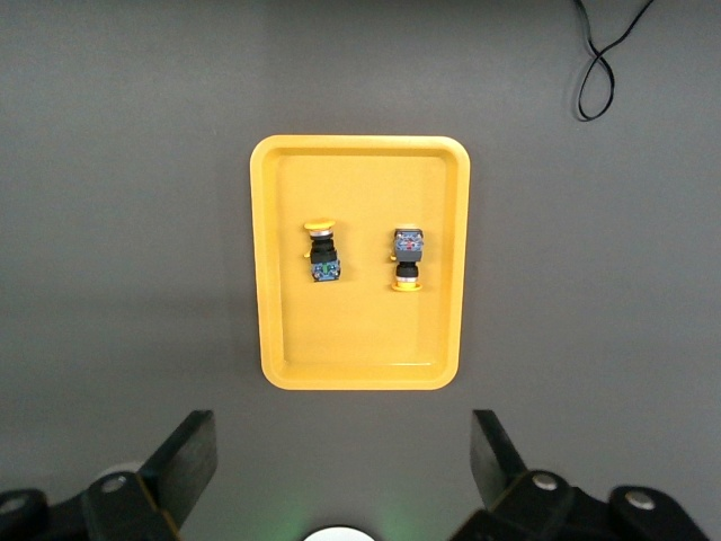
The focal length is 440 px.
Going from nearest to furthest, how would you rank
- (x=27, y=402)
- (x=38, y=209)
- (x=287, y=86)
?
(x=287, y=86) → (x=38, y=209) → (x=27, y=402)

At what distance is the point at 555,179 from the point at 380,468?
1.579 ft

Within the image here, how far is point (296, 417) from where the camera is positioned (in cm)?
63.7

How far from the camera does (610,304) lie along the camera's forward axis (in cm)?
59.4

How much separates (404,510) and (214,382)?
13.98 inches

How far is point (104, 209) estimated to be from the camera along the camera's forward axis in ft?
1.847

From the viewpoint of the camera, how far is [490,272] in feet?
1.912

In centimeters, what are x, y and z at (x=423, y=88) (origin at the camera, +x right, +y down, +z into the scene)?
(7.2, -22.3, 52.6)

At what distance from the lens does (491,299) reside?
0.592 meters

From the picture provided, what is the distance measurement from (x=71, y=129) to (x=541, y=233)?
612mm

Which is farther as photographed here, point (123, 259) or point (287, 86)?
point (123, 259)

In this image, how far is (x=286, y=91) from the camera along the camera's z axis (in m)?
0.528

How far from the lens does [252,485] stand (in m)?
0.665

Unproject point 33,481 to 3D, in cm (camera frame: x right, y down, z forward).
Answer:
(-50.6, 32.1, 66.3)

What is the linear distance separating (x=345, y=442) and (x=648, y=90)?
0.616 meters

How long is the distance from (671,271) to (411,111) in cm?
41.0

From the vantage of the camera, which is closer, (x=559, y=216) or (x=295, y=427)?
(x=559, y=216)

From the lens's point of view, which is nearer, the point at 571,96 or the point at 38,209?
the point at 571,96

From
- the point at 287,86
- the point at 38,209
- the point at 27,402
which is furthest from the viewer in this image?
the point at 27,402

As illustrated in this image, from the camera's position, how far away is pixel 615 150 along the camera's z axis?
54.4 cm

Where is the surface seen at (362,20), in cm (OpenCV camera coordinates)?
(-0.2, -29.5, 50.9)

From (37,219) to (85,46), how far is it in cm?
22.7

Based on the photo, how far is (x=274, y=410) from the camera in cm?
63.4
